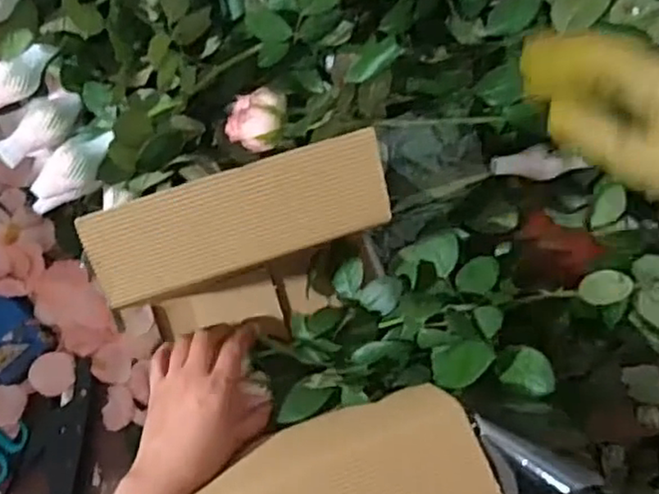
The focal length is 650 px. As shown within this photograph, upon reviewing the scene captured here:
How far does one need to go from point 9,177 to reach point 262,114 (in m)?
0.302

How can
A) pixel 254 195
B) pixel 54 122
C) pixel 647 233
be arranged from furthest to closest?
1. pixel 647 233
2. pixel 54 122
3. pixel 254 195

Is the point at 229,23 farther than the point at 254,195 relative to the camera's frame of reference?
Yes

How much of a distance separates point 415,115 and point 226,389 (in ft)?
0.944

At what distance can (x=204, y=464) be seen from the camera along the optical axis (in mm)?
505

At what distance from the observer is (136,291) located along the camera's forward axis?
456 millimetres

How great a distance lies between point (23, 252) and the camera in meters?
0.612

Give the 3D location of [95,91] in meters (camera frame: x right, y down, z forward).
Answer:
(-0.202, -0.134, 0.532)

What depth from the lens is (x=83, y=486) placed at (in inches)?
23.97

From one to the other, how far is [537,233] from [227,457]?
1.193ft

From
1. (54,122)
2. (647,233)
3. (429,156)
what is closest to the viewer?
(54,122)

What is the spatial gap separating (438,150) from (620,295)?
186 millimetres

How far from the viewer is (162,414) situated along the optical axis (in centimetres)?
51.8

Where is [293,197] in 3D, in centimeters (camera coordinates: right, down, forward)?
(-2.8, -3.5, 46.4)

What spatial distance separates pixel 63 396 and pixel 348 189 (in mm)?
361

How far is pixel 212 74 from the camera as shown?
54.5 cm

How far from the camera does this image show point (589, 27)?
575 mm

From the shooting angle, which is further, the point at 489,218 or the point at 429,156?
the point at 489,218

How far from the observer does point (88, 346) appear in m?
0.627

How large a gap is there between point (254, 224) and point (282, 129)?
0.108 metres

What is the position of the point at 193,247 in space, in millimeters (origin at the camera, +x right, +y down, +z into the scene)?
(-101, 0, 459)

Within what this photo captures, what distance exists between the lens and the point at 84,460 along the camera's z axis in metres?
0.611

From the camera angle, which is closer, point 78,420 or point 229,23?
point 229,23
